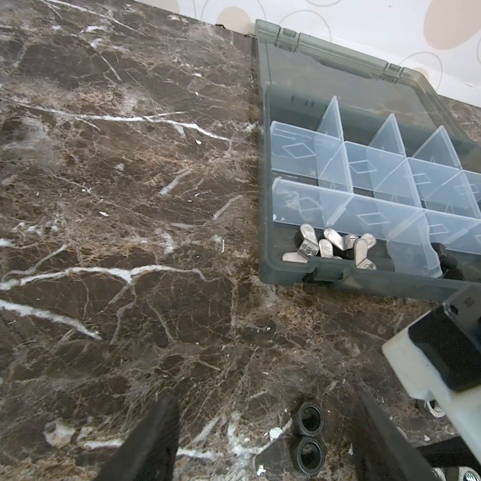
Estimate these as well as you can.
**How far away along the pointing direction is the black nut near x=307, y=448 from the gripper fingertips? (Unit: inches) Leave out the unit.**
2.3

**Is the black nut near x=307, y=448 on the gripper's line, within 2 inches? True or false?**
False

